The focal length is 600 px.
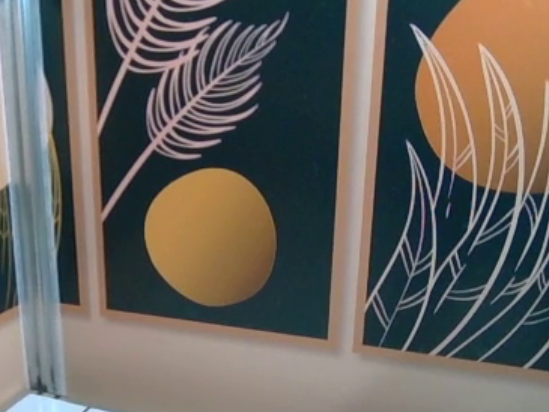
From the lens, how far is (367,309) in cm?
72.2

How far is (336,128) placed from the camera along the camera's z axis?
0.692 m

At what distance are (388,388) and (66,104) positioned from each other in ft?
1.783

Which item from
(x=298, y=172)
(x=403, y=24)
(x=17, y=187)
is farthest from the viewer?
(x=17, y=187)

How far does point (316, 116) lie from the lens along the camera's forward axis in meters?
0.696

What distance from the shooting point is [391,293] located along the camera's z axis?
71.2cm

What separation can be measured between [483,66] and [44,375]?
0.695 metres

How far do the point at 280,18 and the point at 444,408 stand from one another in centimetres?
48.8

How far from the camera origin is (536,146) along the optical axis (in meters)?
0.650

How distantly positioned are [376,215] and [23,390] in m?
0.550

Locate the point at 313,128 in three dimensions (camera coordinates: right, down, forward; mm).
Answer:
(42, -87, 698)

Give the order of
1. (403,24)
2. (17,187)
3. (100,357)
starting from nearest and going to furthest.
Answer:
(403,24) < (17,187) < (100,357)

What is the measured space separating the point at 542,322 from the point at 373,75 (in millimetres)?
323

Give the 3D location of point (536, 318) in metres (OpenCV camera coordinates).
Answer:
(0.281, 0.123, 0.679)

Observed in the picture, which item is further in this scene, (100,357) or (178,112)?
(100,357)

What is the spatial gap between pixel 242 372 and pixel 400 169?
32.5 cm

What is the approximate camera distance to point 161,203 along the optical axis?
760mm

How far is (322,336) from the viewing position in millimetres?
740

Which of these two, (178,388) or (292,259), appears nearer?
(292,259)

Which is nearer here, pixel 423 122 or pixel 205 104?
pixel 423 122

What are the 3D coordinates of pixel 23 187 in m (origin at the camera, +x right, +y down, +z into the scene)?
(-0.340, -0.027, 0.773)

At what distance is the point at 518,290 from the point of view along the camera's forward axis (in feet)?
2.230

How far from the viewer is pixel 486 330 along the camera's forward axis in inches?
27.30
